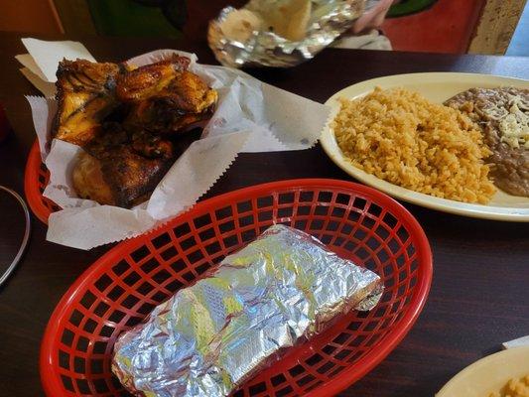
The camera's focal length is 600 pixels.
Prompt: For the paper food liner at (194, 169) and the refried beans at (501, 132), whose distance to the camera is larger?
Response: Farther: the refried beans

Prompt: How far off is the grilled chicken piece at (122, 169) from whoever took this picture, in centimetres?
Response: Around 41.6 centimetres.

